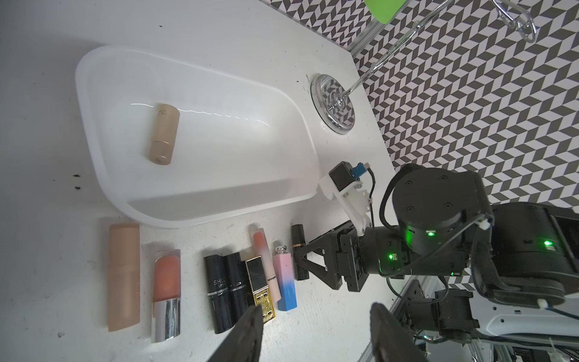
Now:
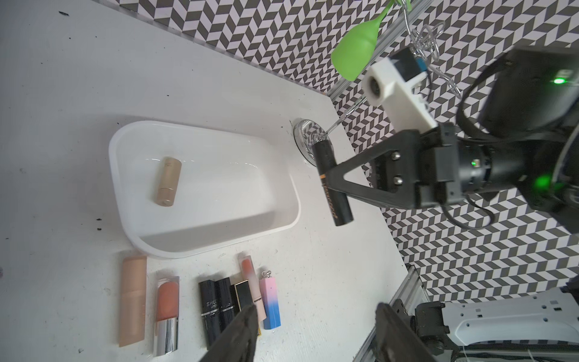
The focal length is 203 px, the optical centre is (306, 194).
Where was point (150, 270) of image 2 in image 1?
[145, 241]
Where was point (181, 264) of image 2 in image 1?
[182, 235]
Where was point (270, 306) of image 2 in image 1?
[285, 285]
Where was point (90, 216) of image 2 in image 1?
[66, 171]
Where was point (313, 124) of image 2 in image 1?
[334, 81]
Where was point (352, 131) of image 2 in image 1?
[373, 94]
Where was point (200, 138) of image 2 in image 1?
[202, 80]
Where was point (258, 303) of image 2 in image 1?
[272, 283]
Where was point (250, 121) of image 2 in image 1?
[261, 71]
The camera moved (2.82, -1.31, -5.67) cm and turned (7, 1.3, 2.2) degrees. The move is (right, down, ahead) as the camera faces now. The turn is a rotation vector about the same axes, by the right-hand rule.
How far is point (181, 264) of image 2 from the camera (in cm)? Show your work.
Same point in image 1: (182, 235)
Lens distortion: small
Without the rotation = (182, 235) rotated by (-7, -1.3, -2.2) degrees = (173, 268)
Disparity in x = 173 - 181 = -8 px, too small to triangulate
Depth: about 27.9 cm
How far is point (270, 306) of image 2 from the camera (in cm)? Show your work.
Same point in image 1: (285, 285)
Lens distortion: small, but non-square pixels can throw off triangulation
Depth: about 32.0 cm
